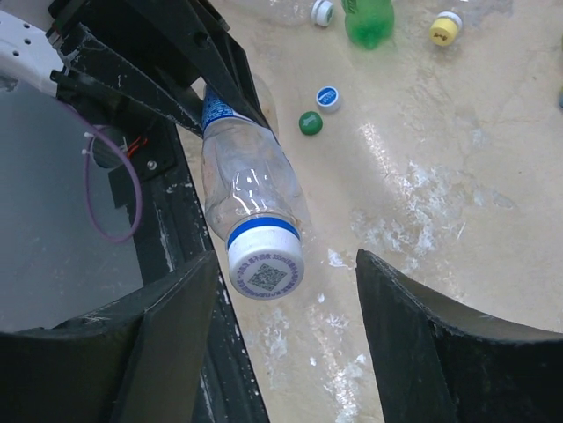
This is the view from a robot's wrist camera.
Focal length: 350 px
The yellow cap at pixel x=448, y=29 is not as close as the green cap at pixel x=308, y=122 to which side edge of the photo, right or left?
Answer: Left.
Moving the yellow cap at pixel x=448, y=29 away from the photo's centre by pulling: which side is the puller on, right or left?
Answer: Right.
